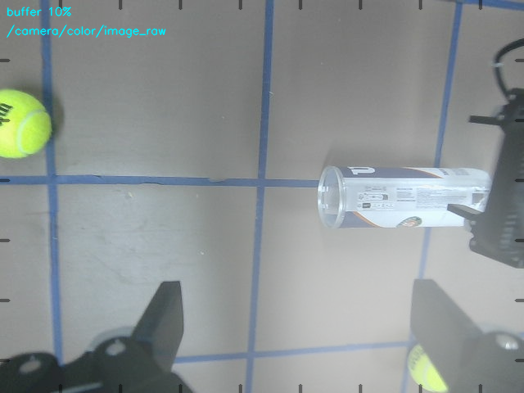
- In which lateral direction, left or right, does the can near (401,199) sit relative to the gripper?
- right
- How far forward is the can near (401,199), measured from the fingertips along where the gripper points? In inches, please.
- 11.1 inches
